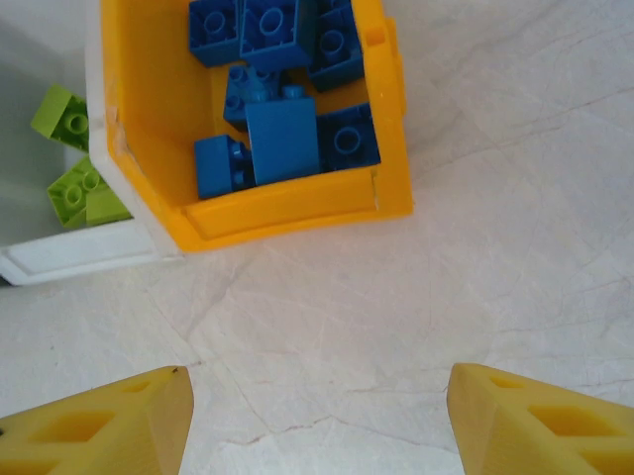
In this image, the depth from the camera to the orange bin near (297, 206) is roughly 17.9 cm.
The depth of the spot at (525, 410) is 6.7 cm.
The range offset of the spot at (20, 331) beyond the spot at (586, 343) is 9.9 cm.
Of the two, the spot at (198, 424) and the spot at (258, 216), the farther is the spot at (198, 424).
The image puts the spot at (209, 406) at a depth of 22.5 cm.
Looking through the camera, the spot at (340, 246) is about 21.2 cm away.
